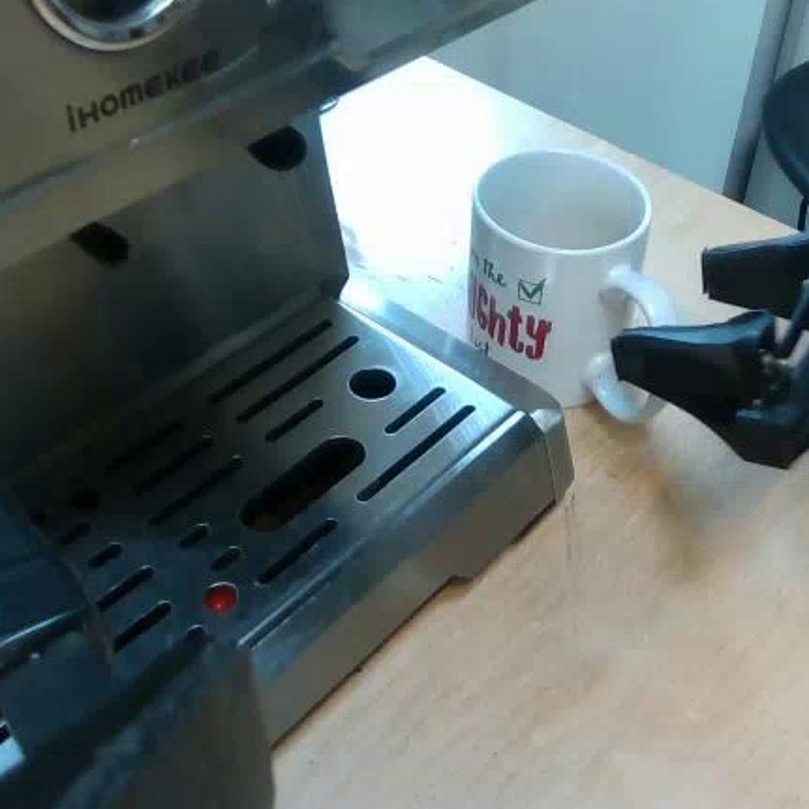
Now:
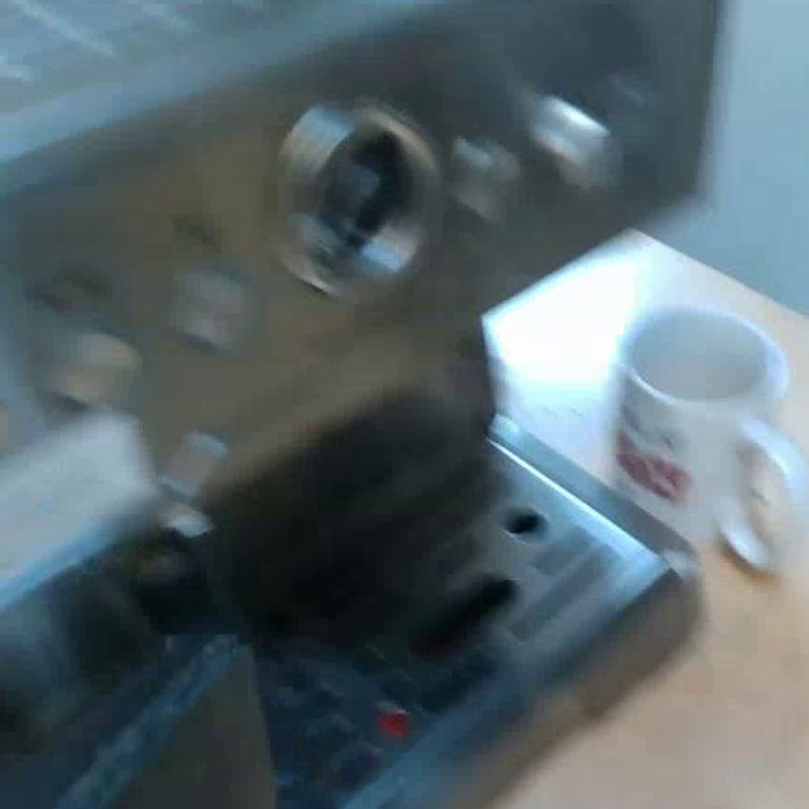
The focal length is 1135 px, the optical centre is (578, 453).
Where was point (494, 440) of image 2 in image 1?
[333, 294]
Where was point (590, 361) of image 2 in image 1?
[442, 218]
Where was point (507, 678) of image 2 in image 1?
[354, 546]
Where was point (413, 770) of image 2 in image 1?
[249, 648]
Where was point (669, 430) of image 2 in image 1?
[528, 279]
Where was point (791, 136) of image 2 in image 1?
[653, 1]
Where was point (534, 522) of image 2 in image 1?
[380, 380]
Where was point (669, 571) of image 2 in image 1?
[531, 425]
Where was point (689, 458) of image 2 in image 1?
[552, 310]
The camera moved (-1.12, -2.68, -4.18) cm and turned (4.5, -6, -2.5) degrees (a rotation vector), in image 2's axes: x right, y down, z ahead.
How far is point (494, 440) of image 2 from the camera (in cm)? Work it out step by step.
Match in image 1: (333, 294)
Lens distortion: small
Corrected for the turn = (333, 294) rotated by (-4.5, 6, 2.5) degrees = (462, 378)
Shift in y = 378 - 440 = -62 px
Pixels from centre = 378 - 453 = -75 px
Depth = (focal length × move down - pixels from centre × move ahead) / shift = (1135 × (-2.68) - (-75) × (-4.18)) / (-62) = (-3041.8 - 313.5) / (-62) = -3355.3 / (-62) = 54.1 cm
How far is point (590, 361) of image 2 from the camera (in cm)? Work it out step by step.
Match in image 1: (442, 218)
Lens distortion: small
Corrected for the turn = (442, 218) rotated by (-4.5, 6, 2.5) degrees = (571, 308)
Shift in y = 308 - 361 = -53 px
Pixels from centre = 308 - 453 = -145 px
Depth = (focal length × move down - pixels from centre × move ahead) / shift = (1135 × (-2.68) - (-145) × (-4.18)) / (-53) = (-3041.8 - 606.1) / (-53) = -3647.9 / (-53) = 68.8 cm
